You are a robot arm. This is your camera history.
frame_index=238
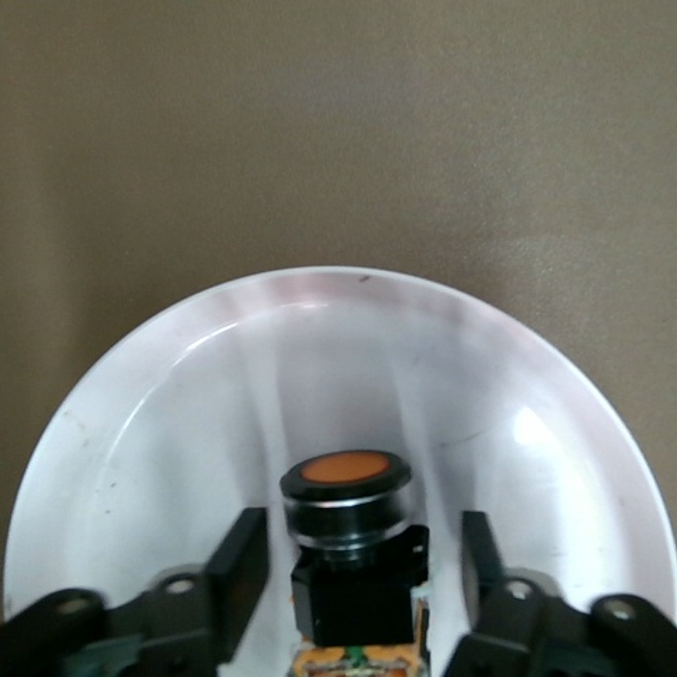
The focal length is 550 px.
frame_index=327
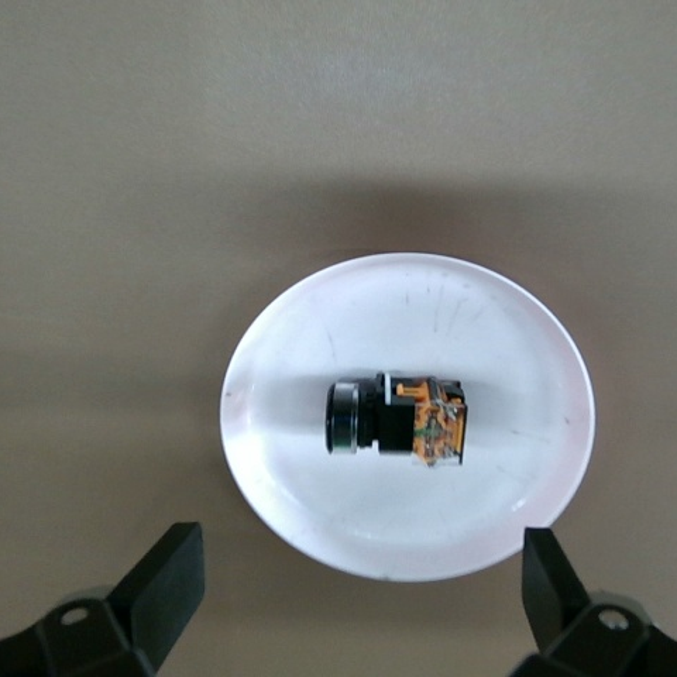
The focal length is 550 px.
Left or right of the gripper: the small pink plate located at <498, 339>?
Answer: right
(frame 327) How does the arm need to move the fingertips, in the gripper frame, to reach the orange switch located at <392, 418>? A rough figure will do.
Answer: right 1 cm, up 1 cm and forward 9 cm
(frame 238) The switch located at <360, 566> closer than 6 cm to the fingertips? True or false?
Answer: true
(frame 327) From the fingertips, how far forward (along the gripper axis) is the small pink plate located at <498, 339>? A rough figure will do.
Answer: about 11 cm
